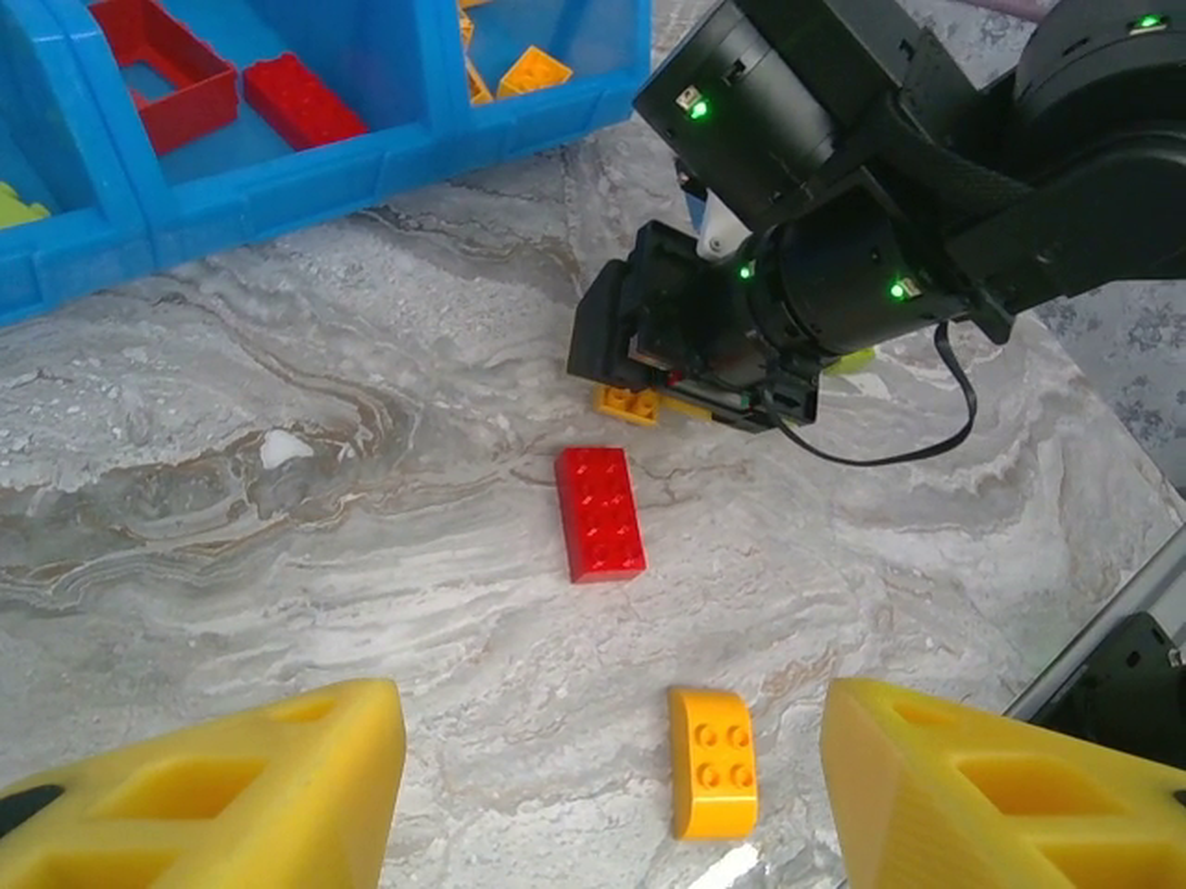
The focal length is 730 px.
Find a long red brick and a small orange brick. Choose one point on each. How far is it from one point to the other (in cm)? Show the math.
Long red brick: at (603, 513), depth ≈ 34.7 cm
Small orange brick: at (714, 763), depth ≈ 31.1 cm
Offset in the image plane ≈ 11.5 cm
Depth offset = 34.7 - 31.1 = 3.6 cm
Total distance = √(offset in the image plane² + depth offset²) = √(11.5² + 3.6²) = 12.1 cm
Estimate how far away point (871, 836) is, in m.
0.077
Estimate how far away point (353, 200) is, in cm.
36.2
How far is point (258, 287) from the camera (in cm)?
35.4
